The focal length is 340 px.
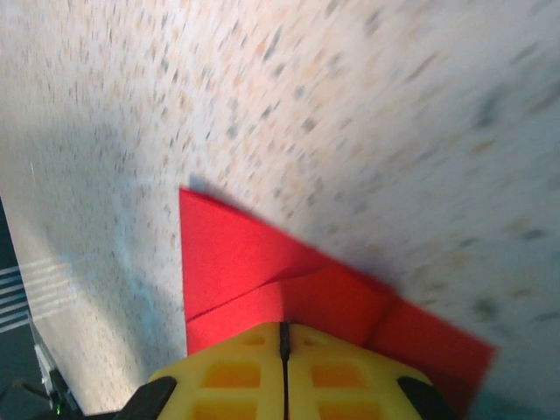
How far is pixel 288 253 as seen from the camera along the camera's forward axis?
0.087 meters

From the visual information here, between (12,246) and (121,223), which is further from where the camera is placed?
(12,246)

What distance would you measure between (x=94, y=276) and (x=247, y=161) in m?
0.196

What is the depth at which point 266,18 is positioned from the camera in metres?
0.077

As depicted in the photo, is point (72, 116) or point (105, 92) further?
point (72, 116)

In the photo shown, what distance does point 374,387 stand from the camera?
0.199ft

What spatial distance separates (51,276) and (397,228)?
0.417 m

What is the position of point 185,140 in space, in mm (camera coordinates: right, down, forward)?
(-32, -24, 113)

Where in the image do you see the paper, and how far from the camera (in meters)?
(236,254), 0.102 meters

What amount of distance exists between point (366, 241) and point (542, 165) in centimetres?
3.3

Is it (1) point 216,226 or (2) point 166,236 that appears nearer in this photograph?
(1) point 216,226

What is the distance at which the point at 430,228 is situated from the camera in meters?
0.061

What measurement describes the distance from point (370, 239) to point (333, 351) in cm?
2.5

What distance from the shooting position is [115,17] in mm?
130

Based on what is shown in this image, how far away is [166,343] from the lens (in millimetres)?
165

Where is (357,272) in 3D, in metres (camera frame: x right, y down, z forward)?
(0.017, 0.013, 0.074)

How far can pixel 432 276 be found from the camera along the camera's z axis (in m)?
0.062

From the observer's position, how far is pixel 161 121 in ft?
0.399
